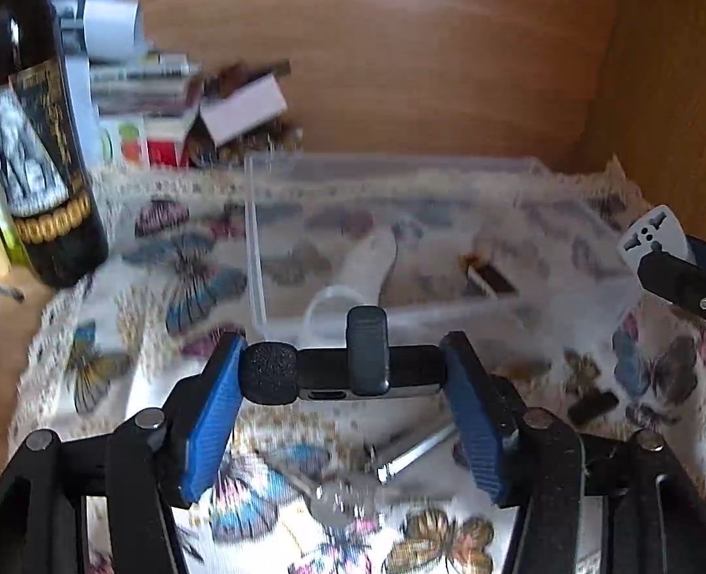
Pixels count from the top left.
**Question:** camera-to-point (x=29, y=423) minus camera-to-clip-on wireless microphone at (x=342, y=372)?
**Answer:** about 5 centimetres

**Question:** In this picture, how far from the camera is point (x=516, y=331)?
**Answer:** about 27 centimetres

**Question:** Between point (x=419, y=118) and point (x=111, y=268), which is nearer the lens?
**Answer:** point (x=111, y=268)

**Question:** Say the depth of point (x=4, y=192).
**Answer:** about 18 centimetres

**Question:** Give me the direct distance from point (x=111, y=268) to the clip-on wireless microphone at (x=342, y=372).
**Answer:** about 22 centimetres

**Question:** Can you tell how far point (x=10, y=244) is from the camera?
**Answer:** about 24 centimetres

